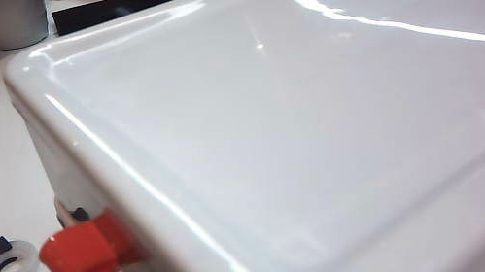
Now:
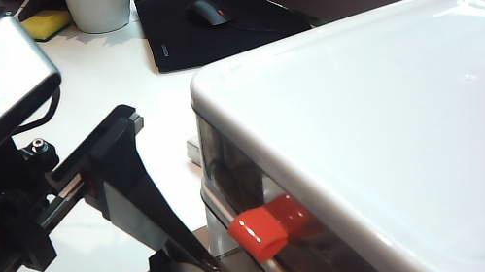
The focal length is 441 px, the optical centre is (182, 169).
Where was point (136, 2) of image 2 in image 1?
[54, 14]
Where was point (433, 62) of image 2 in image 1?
[301, 21]
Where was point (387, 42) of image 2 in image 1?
[251, 5]
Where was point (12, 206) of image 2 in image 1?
moved
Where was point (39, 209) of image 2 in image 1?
moved
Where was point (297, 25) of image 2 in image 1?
hidden
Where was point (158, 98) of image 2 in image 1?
hidden
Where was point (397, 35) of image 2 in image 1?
out of view
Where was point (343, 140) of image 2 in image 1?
[169, 120]
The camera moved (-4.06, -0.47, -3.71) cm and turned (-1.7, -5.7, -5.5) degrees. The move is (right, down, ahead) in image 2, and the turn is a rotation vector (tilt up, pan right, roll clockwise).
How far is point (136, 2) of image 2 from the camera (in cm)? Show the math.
In image 1: (54, 14)
Lens distortion: small
Without the rotation = (54, 14) rotated by (1.7, 5.7, 5.5) degrees = (115, -7)
Parallax in x = 115 − 136 = -21 px
Pixels from centre = 115 − 182 = -67 px
Depth = (focal length × move right − pixels from centre × move ahead) ÷ parallax = (441 × (-4.06) − (-67) × (-3.71)) ÷ (-21) = (-1790.46 − 248.57) ÷ (-21) = -2039.03 ÷ (-21) = 97.1 cm
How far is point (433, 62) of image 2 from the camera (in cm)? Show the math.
In image 1: (301, 21)
Lens distortion: small
Without the rotation = (301, 21) rotated by (1.7, 5.7, 5.5) degrees = (366, 16)
Parallax in x = 366 − 433 = -67 px
Pixels from centre = 366 − 182 = 184 px
Depth = (focal length × move right − pixels from centre × move ahead) ÷ parallax = (441 × (-4.06) − 184 × (-3.71)) ÷ (-67) = (-1790.46 − (-682.64)) ÷ (-67) = -1107.82 ÷ (-67) = 16.5 cm
